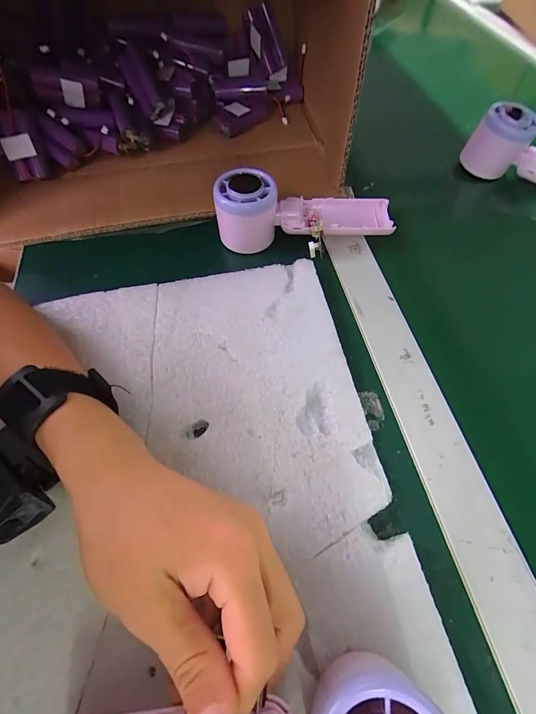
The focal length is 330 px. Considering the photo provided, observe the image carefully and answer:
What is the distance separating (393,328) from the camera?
0.919ft

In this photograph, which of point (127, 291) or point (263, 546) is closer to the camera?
point (263, 546)

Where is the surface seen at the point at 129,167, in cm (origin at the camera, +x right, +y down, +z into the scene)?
(-16.1, -22.1, 38.8)

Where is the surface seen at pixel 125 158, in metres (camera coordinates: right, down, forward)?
(-0.164, -0.230, 0.386)

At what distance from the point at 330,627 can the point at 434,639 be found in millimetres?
53

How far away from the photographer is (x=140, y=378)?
24.9 centimetres

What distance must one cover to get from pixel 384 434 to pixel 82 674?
21.8 cm

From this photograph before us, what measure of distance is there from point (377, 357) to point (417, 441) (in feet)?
0.23

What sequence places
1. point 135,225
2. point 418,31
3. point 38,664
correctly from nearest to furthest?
point 38,664 → point 135,225 → point 418,31

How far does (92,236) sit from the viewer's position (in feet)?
1.12

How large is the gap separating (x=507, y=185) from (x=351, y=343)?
0.32 meters

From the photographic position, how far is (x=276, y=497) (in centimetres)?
21.1

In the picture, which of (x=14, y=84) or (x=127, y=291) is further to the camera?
(x=14, y=84)

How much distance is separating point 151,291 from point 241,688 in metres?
0.26

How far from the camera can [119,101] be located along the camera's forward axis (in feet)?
1.28

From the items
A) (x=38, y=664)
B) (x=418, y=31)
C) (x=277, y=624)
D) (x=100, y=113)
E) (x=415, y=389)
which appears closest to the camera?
(x=277, y=624)

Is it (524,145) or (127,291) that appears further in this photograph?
(524,145)

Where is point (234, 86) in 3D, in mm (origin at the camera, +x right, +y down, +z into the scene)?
(-42, -341, 421)

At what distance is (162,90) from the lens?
39.5 centimetres

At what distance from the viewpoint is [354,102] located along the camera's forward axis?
0.29 m

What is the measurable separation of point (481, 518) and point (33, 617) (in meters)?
0.27

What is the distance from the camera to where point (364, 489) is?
0.683 ft

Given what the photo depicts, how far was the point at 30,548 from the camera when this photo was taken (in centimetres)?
19.7
